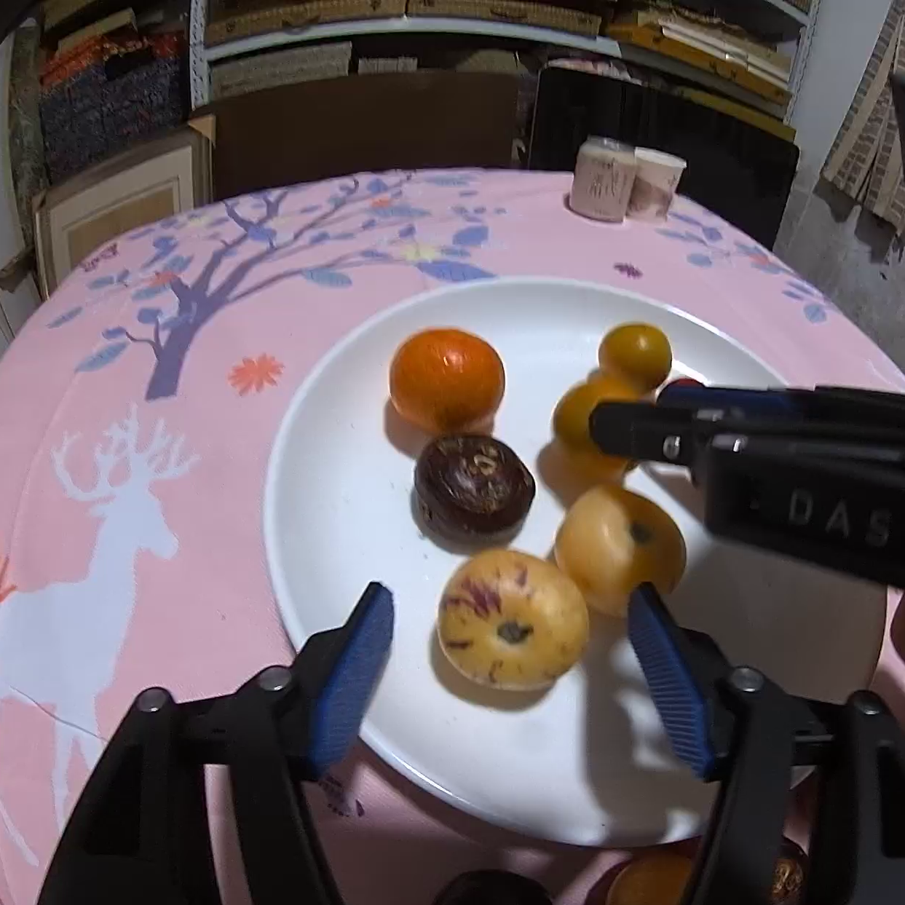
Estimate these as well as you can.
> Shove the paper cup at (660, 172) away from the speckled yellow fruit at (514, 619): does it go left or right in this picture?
Right
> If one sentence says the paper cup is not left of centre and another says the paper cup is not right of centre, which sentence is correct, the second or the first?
The first
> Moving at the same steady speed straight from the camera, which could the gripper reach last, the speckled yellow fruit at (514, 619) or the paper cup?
The paper cup
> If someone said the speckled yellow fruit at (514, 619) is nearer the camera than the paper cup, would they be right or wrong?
Right
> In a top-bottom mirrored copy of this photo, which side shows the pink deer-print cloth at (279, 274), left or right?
Left
